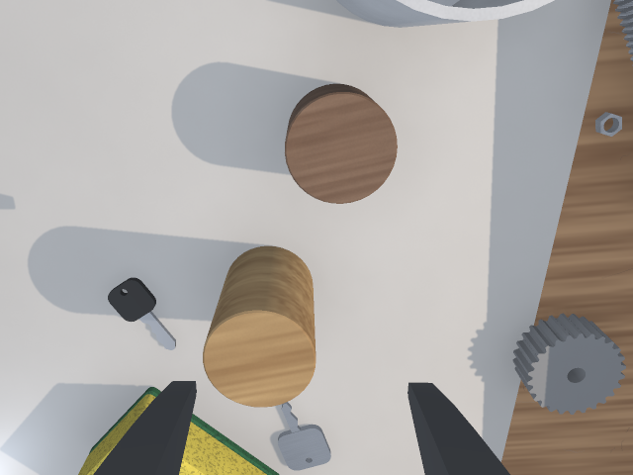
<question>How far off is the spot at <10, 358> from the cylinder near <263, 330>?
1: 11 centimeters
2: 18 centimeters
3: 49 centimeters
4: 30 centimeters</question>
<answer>2</answer>
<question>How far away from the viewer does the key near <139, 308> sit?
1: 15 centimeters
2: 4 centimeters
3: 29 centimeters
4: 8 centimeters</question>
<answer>3</answer>
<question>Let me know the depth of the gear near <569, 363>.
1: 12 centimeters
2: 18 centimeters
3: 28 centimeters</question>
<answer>3</answer>
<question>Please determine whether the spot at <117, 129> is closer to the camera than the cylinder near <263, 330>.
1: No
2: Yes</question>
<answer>1</answer>
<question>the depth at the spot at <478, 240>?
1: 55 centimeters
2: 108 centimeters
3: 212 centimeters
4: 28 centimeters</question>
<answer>4</answer>
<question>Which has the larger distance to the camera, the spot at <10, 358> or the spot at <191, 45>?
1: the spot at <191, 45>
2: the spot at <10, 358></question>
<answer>2</answer>
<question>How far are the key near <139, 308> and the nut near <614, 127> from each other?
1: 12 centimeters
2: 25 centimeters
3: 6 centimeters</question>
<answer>2</answer>
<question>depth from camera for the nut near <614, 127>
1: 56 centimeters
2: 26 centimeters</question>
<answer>2</answer>
